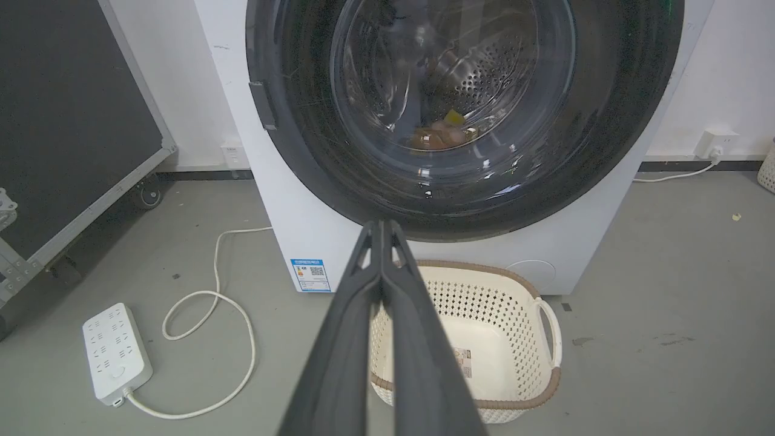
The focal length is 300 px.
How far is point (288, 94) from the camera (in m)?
0.38
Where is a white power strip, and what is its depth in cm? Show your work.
Location: (119, 364)
Endpoints: (89, 365), (143, 346)
Apparent size = sqrt((143 - 89)^2 + (365 - 346)^2) = 57 px
Physical size ≈ 11.5 cm
Distance from the camera = focal length * physical size / apparent size = 300 * 11.5 / 57 = 60.5 cm
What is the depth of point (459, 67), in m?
0.40
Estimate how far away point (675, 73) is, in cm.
35.9
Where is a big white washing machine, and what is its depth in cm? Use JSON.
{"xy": [448, 115], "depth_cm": 44.7}
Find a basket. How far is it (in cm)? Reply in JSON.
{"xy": [488, 303], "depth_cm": 59.9}
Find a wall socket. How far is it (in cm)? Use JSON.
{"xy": [711, 143], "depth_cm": 93.5}
